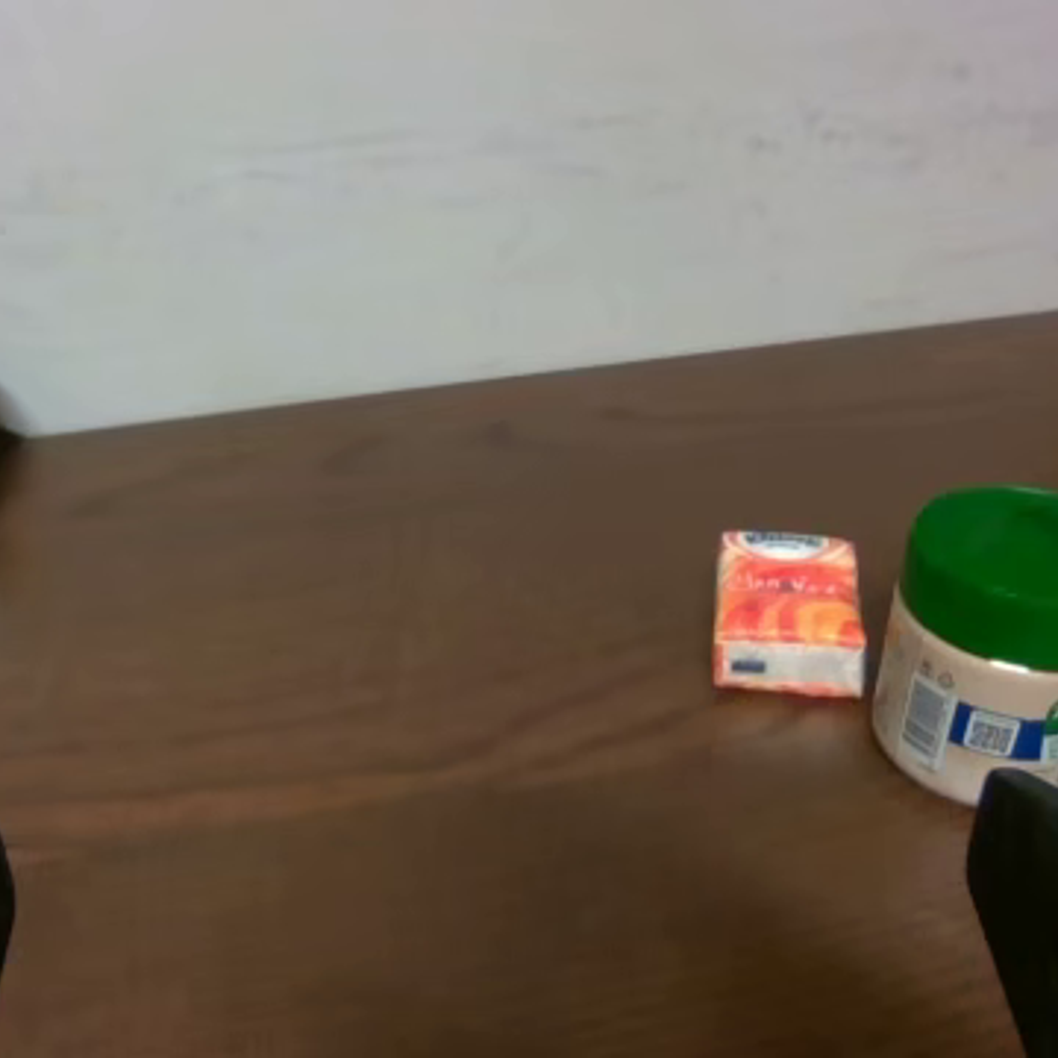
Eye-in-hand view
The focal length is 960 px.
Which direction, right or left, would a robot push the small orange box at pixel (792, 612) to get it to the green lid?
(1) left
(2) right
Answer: 2
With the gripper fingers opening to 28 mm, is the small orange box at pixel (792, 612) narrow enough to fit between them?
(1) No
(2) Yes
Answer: 1
